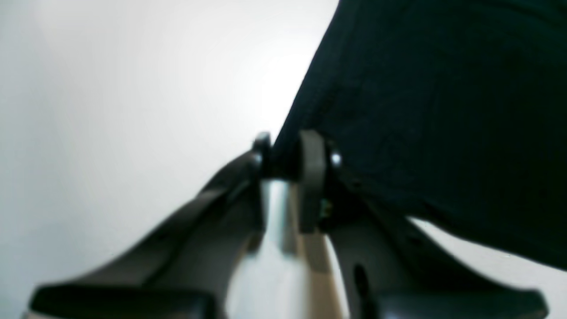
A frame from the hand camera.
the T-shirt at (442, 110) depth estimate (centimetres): 15.5
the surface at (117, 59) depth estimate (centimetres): 13.6
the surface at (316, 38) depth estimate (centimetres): 14.7
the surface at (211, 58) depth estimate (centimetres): 13.8
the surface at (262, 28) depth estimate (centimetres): 14.5
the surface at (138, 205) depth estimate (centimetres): 11.9
